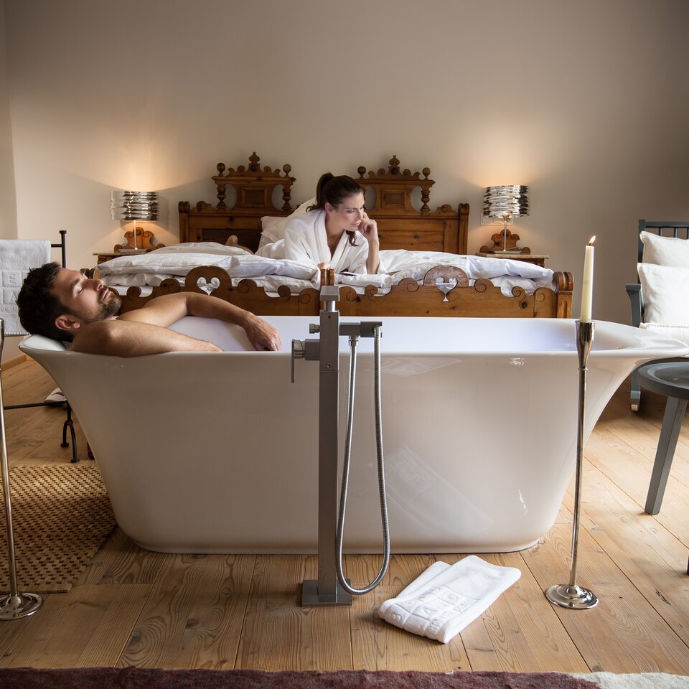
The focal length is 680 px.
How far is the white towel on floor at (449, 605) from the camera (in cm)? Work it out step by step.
Endpoints: (378, 614), (521, 574)
Real span ≈ 33.9 cm
Span in the image = √((521 - 378)² + (614 - 574)²) = 148 px
Distance from the camera = focal length × real span / span in the image = 680 × 33.9 / 148 = 155.8 cm
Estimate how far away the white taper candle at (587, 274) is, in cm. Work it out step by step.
Endpoints: (590, 237), (585, 322)
Real span ≈ 17.8 cm
Span in the image = √((590 - 585)² + (322 - 237)²) = 85 px
Distance from the camera = focal length × real span / span in the image = 680 × 17.8 / 85 = 142.4 cm
